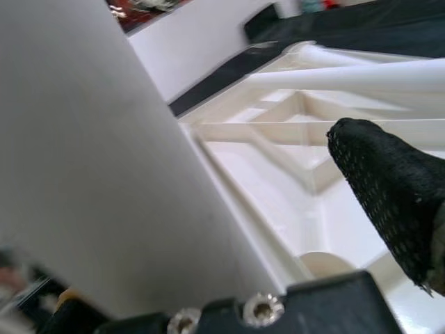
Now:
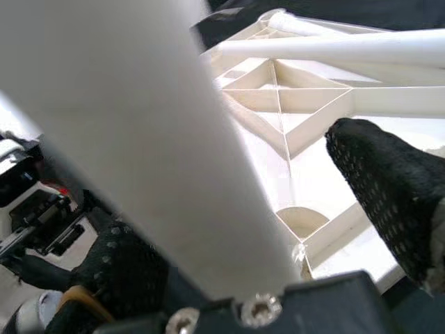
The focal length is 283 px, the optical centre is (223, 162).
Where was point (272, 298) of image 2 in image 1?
on the gripper
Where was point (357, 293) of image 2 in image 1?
on the gripper
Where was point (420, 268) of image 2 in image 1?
on the gripper
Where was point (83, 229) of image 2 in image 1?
hidden
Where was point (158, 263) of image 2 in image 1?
out of view
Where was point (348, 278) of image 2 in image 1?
on the gripper
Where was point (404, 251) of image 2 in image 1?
on the gripper
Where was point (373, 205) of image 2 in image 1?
on the gripper
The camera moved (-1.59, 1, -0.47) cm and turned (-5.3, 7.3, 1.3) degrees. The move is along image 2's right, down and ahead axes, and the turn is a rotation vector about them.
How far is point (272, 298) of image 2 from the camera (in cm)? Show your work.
Match in image 1: it moves with the camera, so can't triangulate
Depth ≈ 4.7 cm
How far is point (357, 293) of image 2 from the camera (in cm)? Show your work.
Match in image 1: it moves with the camera, so can't triangulate
Depth ≈ 4.5 cm
